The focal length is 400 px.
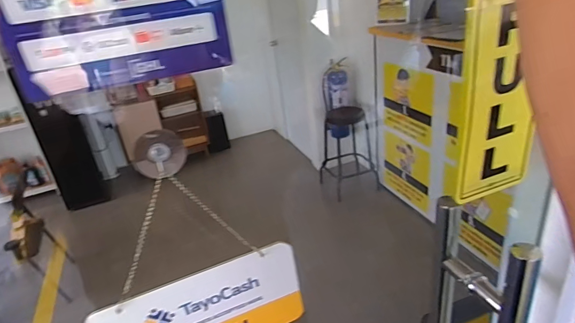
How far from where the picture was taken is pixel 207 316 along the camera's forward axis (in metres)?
0.400

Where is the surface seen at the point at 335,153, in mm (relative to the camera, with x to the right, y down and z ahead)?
(358, -57, 2977)

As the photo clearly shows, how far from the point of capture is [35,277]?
232.5 cm

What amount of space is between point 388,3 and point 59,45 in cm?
261.7

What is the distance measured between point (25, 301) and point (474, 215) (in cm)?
261.4

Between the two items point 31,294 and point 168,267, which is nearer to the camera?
point 168,267

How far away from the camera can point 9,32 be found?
260mm

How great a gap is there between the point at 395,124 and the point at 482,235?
905 mm

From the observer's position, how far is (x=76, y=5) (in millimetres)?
267

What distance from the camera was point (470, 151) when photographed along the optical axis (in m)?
0.424

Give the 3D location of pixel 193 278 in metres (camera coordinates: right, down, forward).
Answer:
(-0.092, 0.114, 0.379)

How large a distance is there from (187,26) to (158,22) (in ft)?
0.065

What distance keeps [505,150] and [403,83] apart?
2203mm

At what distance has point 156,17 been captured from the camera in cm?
28.5

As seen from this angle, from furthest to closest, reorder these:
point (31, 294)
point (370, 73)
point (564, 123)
1. point (370, 73)
2. point (31, 294)
3. point (564, 123)

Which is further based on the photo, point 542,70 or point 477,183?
point 477,183

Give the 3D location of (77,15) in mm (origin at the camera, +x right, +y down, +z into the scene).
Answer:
(-142, -99, 269)

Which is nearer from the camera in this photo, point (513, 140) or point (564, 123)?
point (564, 123)

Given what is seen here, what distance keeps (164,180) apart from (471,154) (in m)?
0.315

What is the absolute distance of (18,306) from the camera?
2230 millimetres

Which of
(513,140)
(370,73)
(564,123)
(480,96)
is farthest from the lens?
(370,73)

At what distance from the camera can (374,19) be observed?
8.768 ft

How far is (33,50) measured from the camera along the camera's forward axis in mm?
269
